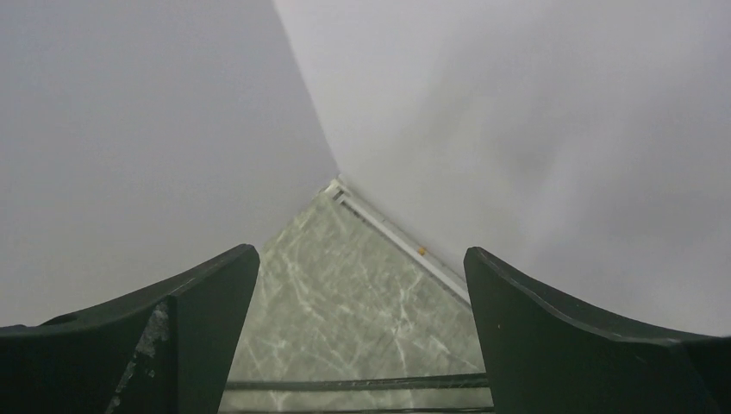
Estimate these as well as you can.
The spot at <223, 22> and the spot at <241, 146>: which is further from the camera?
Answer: It would be the spot at <241, 146>.
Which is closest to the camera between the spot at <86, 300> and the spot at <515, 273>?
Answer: The spot at <515, 273> is closer to the camera.
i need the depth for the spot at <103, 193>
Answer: Roughly 0.368 m.
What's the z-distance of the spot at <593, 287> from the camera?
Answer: It's roughly 0.310 m from the lens.
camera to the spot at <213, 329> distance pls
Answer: Its depth is about 0.111 m.
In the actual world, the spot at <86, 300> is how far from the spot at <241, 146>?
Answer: Around 0.249 m.
